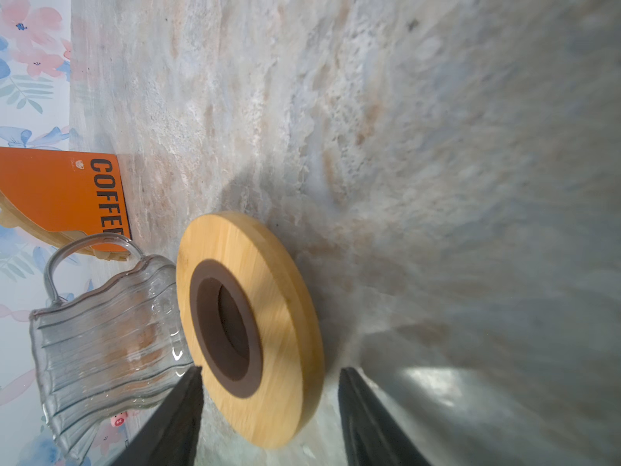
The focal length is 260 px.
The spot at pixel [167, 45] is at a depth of 16 centimeters.
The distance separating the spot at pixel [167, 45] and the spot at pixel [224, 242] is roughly 15 centimeters.
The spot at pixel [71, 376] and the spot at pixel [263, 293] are 13 centimeters apart.
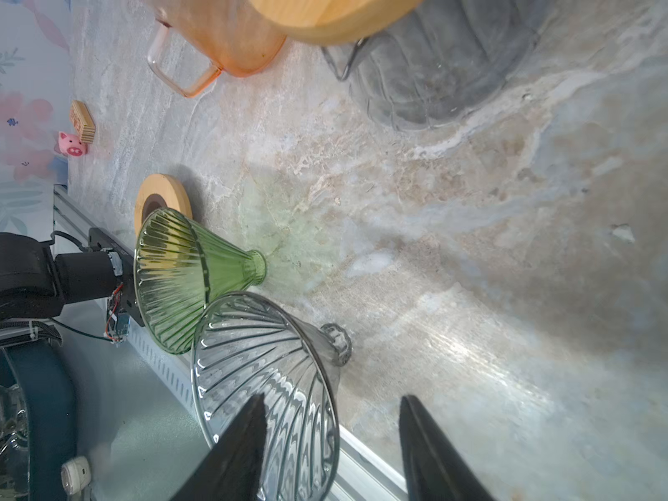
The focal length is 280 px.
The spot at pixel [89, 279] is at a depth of 36 centimeters.
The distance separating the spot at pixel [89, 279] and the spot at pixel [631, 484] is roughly 52 centimeters.
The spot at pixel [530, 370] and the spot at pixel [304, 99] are 22 centimeters apart.
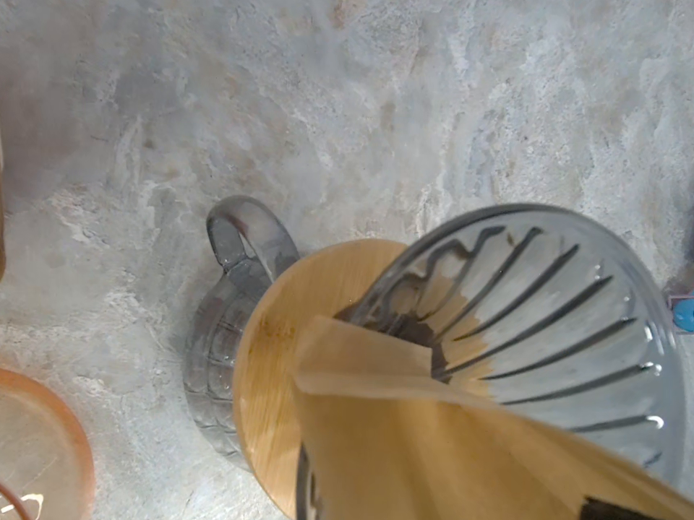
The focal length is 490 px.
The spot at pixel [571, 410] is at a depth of 15 centimeters.
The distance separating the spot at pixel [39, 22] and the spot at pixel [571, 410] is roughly 27 centimeters.
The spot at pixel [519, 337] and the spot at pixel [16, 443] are 22 centimeters apart.
